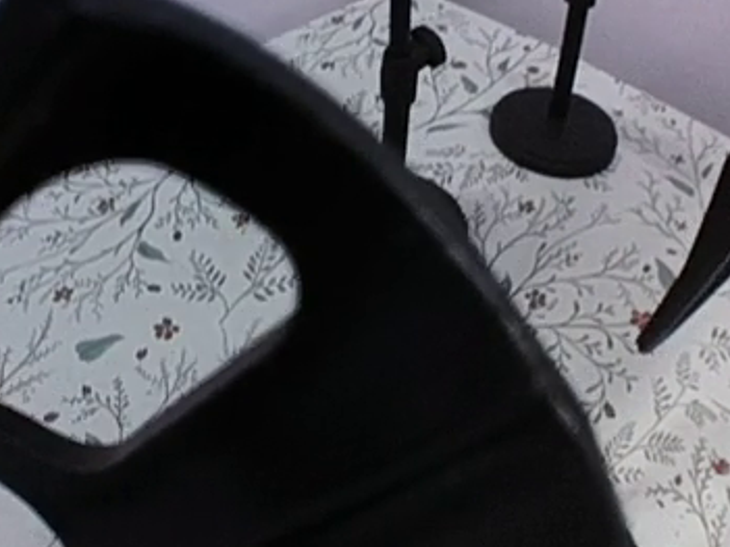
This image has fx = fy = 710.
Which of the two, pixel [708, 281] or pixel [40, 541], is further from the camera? Pixel [40, 541]
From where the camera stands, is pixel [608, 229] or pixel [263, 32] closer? Pixel [608, 229]
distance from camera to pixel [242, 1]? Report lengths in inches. 25.5 inches
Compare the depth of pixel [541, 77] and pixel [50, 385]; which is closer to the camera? Pixel [50, 385]
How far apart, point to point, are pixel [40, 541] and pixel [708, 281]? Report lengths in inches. 13.4 inches
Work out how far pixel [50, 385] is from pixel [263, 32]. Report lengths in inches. 17.3 inches
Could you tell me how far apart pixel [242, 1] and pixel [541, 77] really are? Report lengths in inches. 11.8 inches
